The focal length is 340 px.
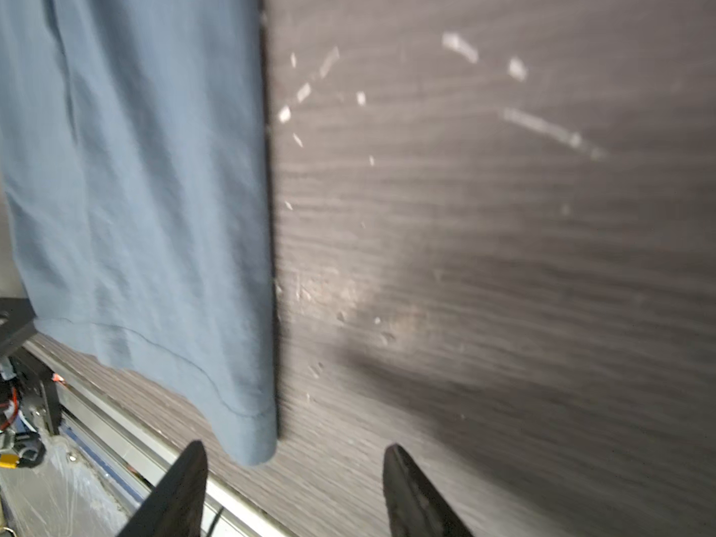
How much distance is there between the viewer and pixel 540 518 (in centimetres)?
10.0

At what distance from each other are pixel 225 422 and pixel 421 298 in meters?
0.098

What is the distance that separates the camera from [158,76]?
0.369ft

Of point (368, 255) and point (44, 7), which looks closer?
point (368, 255)

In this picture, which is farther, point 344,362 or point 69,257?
point 69,257

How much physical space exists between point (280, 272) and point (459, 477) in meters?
0.081

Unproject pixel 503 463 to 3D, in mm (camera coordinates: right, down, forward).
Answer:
(38, 49, 100)

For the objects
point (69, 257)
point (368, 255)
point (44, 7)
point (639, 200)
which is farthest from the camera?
point (69, 257)

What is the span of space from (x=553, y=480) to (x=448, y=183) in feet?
0.246

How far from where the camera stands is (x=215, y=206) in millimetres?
111

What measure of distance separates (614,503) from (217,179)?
0.134 meters

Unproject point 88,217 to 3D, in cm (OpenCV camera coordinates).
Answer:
(-13.2, -2.3, 14.5)

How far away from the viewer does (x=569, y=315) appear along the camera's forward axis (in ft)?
0.282

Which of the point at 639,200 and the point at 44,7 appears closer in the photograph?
the point at 639,200

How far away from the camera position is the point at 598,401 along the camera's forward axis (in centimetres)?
8.7

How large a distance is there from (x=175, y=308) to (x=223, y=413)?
0.047 m

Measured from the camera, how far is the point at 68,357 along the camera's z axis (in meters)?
0.234

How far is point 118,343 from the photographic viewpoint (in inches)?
6.42

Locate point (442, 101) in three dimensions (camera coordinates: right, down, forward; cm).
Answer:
(1.9, -3.7, 8.5)

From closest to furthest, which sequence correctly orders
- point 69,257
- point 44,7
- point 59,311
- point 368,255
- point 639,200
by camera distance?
1. point 639,200
2. point 368,255
3. point 44,7
4. point 69,257
5. point 59,311

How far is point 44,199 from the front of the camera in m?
0.174

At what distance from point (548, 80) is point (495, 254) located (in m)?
0.035

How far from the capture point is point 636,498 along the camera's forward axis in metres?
0.089
